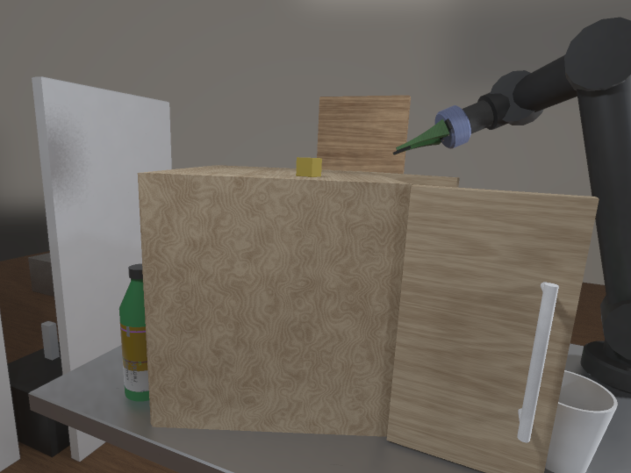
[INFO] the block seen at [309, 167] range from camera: 47.8 cm.
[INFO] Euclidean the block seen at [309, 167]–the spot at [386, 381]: 27.7 cm.
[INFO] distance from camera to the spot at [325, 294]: 44.6 cm.
